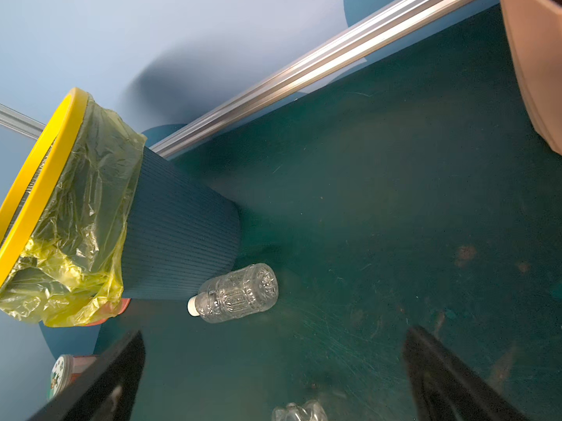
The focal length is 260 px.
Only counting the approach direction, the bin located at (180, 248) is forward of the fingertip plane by 24.9 cm.
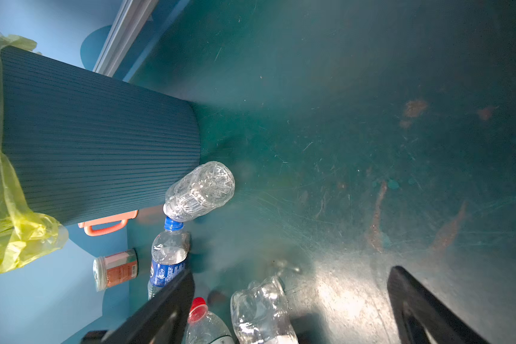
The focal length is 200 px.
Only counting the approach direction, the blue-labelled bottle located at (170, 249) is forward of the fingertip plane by 19.8 cm.
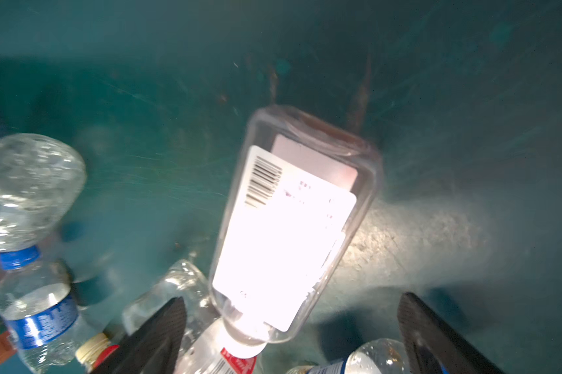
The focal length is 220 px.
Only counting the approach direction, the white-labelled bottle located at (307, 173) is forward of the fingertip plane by 2.6 cm.
